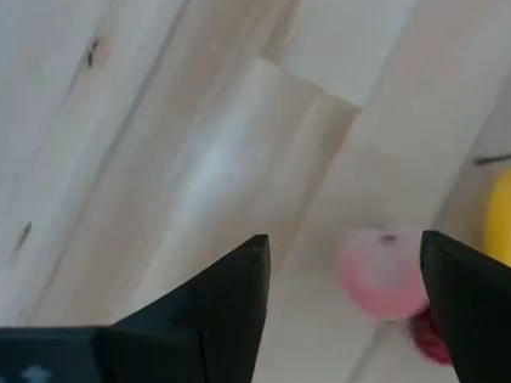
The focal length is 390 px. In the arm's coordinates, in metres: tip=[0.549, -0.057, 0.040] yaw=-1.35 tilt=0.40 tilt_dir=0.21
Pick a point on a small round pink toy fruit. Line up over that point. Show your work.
Small round pink toy fruit: pixel (382, 272)
Spot straight below the gripper: (334, 238)
Offset right in the picture ~ 0.013 m
Offset up in the picture ~ -0.008 m
Picture right, in the arm's axes = (cos(yaw), sin(yaw)) = (cos(-1.35), sin(-1.35)) = (0.219, -0.976)
Picture up, in the arm's axes = (-sin(yaw), cos(yaw)) = (0.976, 0.219)
Move = offset right * picture right + offset up * picture up = 0.013 * (0.219, -0.976) + (-0.008) * (0.976, 0.219) = (-0.005, -0.014) m
Target = tip + move = (0.549, -0.057) + (-0.005, -0.014) = (0.544, -0.071) m
Length of the move = sqrt((-0.005)**2 + (-0.014)**2) = 0.015 m
Lined up before moving (within 0.02 m)? 0.015 < 0.02, so yes
